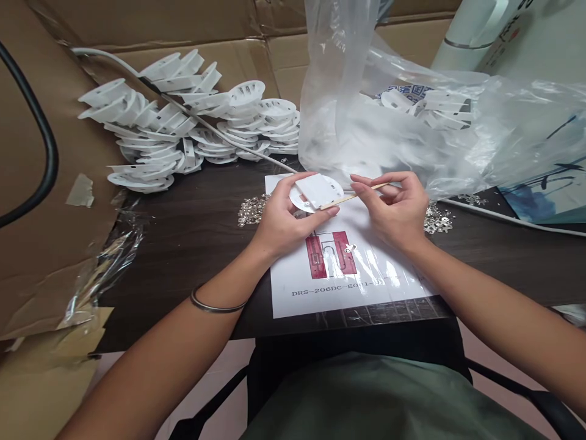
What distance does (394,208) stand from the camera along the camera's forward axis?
198 millimetres

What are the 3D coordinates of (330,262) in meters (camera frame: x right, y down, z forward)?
(0.053, 0.077, 0.258)

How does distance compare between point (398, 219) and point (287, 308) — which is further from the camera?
point (287, 308)

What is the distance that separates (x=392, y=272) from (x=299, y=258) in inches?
4.99

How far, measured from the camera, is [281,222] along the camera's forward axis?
21.7 centimetres

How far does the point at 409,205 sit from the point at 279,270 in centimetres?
19.8

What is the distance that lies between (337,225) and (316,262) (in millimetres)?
79

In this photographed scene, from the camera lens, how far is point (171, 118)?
12.60 inches

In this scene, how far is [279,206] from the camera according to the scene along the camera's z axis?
0.22 m

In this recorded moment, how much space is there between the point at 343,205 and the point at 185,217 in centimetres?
25.8

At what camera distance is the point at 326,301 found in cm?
23.4

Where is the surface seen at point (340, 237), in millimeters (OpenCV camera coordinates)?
(71, 34, 275)

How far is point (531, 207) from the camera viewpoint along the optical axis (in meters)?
0.23

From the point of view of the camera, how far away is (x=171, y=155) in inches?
14.10

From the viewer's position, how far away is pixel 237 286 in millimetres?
218

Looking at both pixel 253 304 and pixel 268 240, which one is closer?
pixel 268 240

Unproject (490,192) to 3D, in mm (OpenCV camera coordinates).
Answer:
(329, -60, 272)

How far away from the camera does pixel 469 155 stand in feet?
0.77

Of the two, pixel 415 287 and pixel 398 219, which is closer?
pixel 398 219

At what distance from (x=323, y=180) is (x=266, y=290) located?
0.20 meters

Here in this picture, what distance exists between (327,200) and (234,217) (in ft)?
0.55
